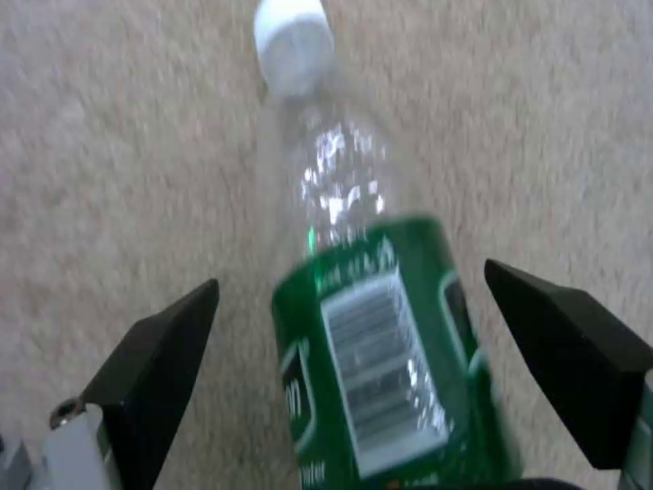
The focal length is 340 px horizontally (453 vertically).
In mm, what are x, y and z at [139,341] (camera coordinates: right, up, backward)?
(-46, -19, -83)

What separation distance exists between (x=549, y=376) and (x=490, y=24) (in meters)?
0.156

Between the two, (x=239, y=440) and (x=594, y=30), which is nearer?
(x=239, y=440)

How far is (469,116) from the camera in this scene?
173mm

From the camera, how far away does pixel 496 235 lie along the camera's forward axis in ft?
0.526

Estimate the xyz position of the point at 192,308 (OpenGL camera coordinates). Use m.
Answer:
(-0.040, -0.015, -0.099)

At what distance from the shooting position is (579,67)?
0.196m

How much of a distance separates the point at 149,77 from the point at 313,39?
0.072 meters

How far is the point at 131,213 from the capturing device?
0.429ft

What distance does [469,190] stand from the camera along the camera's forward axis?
6.40 inches

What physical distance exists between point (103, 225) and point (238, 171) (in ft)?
0.175

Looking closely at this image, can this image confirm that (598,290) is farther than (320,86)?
Yes

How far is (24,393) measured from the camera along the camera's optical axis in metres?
0.112

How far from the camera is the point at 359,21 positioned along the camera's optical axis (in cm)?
17.2

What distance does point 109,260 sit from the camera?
126mm

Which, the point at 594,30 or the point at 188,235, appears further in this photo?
the point at 594,30

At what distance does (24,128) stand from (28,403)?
0.256 ft
